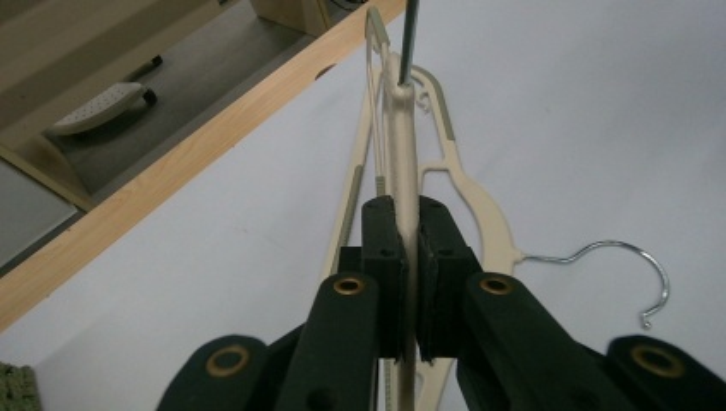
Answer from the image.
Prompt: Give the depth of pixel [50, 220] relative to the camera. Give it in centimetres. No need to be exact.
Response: I'd say 120 cm.

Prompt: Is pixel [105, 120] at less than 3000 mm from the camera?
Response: Yes.

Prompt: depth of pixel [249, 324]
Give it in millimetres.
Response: Pixel [249, 324] sits about 252 mm away.

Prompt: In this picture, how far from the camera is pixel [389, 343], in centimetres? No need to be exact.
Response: Depth: 8 cm.

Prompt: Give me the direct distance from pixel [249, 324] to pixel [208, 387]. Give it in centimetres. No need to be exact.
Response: 22 cm or so.

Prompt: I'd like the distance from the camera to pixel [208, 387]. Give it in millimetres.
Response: The camera is 51 mm from pixel [208, 387].

